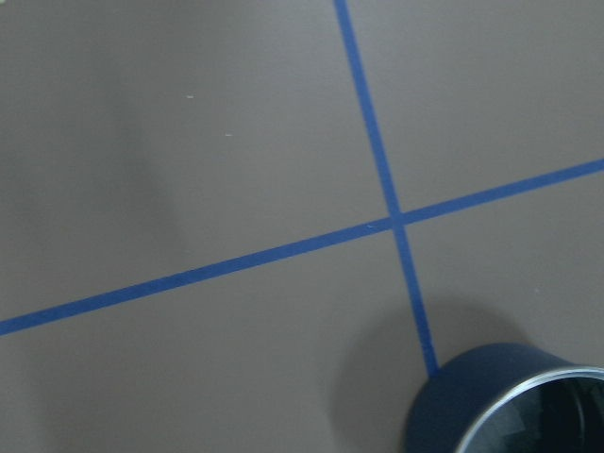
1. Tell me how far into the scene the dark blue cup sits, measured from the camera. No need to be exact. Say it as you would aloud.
Twenty-seven centimetres.
